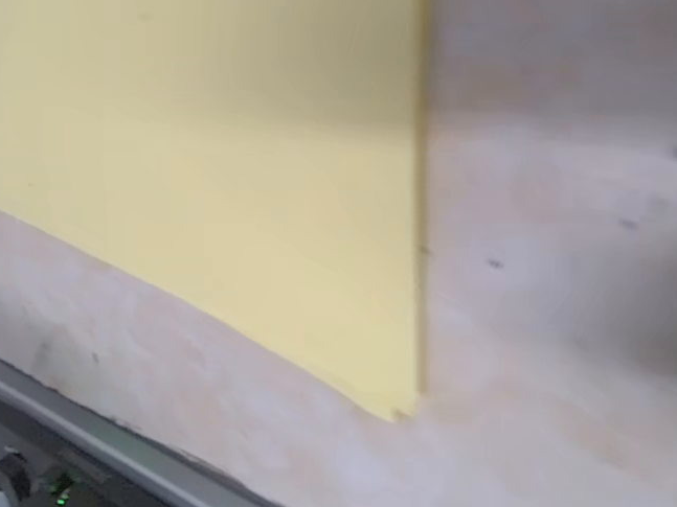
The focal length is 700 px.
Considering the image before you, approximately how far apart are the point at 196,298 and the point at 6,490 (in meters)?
0.177

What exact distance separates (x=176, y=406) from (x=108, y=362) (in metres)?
0.032

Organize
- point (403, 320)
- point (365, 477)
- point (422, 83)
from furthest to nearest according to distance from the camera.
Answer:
point (365, 477), point (403, 320), point (422, 83)

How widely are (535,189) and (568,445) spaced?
44 mm

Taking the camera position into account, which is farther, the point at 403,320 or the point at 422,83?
the point at 403,320

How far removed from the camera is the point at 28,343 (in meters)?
0.267

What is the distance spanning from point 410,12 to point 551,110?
2.4 centimetres

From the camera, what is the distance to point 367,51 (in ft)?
0.372

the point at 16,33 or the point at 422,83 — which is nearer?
the point at 422,83

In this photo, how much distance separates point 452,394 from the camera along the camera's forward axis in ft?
0.458

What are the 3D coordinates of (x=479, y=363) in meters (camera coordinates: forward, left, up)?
(0.132, -0.023, -0.017)

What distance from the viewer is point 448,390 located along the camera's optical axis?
0.460 ft

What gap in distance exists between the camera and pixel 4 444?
0.987 ft

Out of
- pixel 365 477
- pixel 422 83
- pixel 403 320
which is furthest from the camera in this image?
pixel 365 477

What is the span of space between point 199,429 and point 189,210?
7.7 centimetres

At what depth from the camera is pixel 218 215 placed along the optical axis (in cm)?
15.9

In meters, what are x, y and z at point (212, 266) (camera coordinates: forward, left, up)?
(0.170, 0.032, -0.003)

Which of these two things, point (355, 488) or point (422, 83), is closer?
point (422, 83)

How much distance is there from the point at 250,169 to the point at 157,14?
3.6 cm

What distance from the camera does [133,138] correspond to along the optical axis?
6.49 inches

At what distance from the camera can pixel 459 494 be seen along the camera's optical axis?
152mm

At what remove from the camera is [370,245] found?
134mm

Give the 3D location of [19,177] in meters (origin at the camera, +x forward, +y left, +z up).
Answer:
(0.212, 0.103, 0.023)
